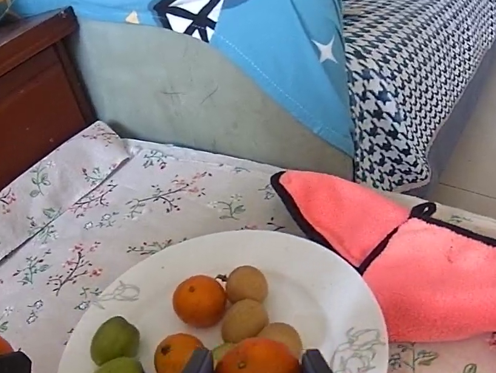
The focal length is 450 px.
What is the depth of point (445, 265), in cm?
24.9
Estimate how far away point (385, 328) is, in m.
0.24
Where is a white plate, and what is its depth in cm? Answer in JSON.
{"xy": [319, 295], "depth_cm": 27.8}
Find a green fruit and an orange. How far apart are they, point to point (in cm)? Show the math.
Green fruit: pixel (117, 339), depth ≈ 26.5 cm
Orange: pixel (198, 298), depth ≈ 27.4 cm
Offset across the image ≈ 5.6 cm
Depth offset = 27.4 - 26.5 = 0.9 cm
Total distance = √(offset across the image² + depth offset²) = √(5.6² + 0.9²) = 5.7 cm
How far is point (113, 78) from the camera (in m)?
0.47
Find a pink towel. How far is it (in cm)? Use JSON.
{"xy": [444, 281], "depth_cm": 24.0}
